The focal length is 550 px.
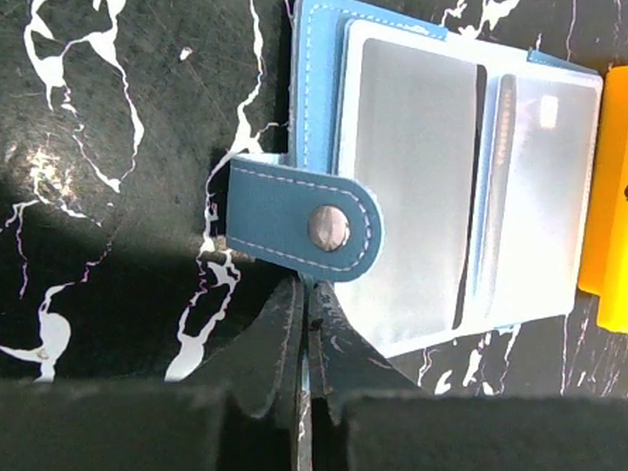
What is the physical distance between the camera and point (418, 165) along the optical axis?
0.519 feet

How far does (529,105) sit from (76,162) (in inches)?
5.80

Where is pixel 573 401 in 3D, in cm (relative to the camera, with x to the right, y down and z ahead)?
(1.6, 1.0, 3.5)

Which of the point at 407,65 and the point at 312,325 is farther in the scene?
the point at 407,65

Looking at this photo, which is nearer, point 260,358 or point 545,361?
point 260,358

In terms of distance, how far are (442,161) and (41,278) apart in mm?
112

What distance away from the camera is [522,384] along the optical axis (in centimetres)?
24.4

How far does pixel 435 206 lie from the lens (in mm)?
165

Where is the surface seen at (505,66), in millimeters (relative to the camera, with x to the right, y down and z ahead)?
(62, -55, 177)

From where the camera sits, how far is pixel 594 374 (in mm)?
289

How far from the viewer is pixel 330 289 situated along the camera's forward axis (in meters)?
0.137

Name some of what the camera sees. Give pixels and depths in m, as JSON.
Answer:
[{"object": "snap strap", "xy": [309, 230], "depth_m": 0.118}, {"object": "thin grey card", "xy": [500, 191], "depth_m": 0.185}]

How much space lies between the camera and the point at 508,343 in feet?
0.756

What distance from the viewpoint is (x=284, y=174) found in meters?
0.121

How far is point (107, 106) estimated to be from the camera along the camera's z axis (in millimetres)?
115

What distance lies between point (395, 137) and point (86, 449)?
0.130 m

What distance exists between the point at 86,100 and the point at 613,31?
0.761ft
